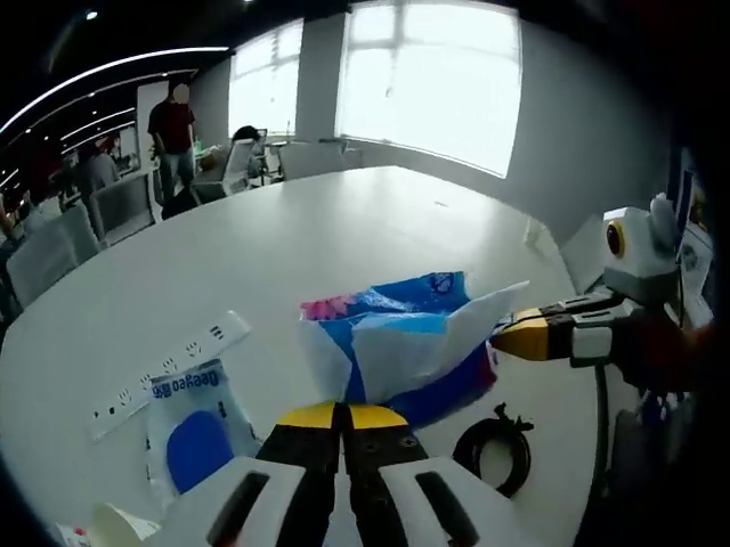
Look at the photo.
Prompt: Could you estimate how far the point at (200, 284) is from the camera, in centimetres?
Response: 37.3

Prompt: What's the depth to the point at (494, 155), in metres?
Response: 1.516

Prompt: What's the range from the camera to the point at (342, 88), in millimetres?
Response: 1907

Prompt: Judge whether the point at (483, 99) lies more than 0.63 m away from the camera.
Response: Yep

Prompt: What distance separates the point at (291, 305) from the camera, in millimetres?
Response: 349

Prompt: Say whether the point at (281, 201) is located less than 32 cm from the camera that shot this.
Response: Nope

